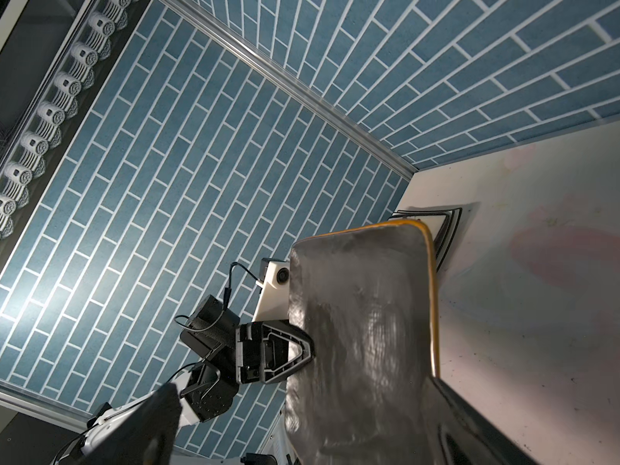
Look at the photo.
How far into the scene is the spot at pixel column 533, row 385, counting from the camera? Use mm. 303
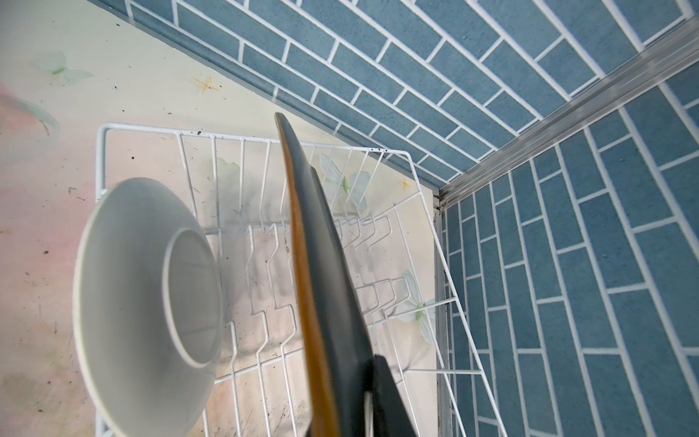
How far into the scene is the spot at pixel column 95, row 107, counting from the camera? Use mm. 294
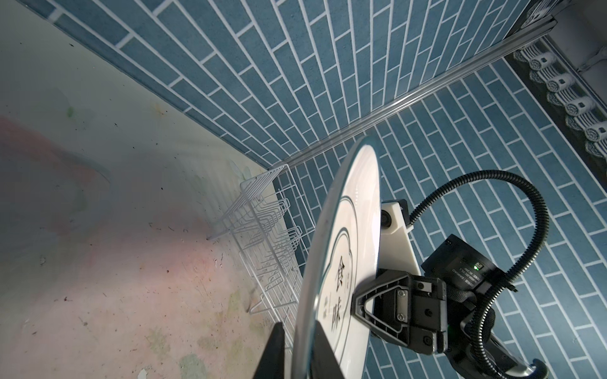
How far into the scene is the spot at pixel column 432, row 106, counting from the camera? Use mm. 716
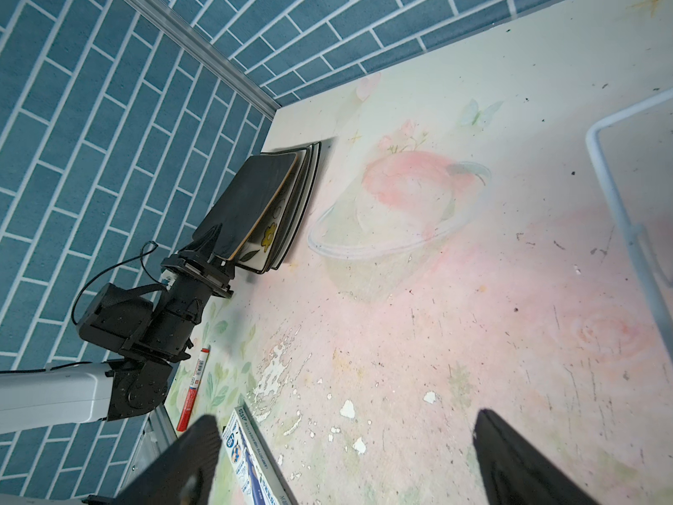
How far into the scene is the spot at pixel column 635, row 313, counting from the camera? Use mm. 189
